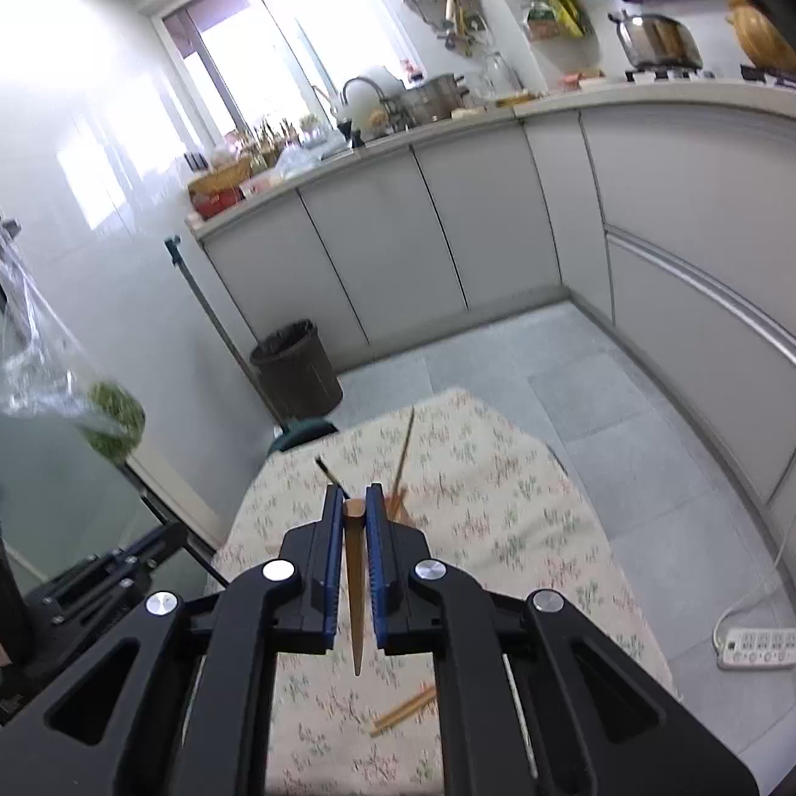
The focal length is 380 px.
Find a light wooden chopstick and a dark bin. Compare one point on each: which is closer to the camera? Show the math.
Light wooden chopstick: pixel (386, 725), depth ≈ 32.3 cm
Dark bin: pixel (298, 379), depth ≈ 125.7 cm
Depths: 32.3 < 125.7
Closer to the camera: light wooden chopstick
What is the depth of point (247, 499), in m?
0.764
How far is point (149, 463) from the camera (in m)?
0.607
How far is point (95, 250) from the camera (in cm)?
71.2
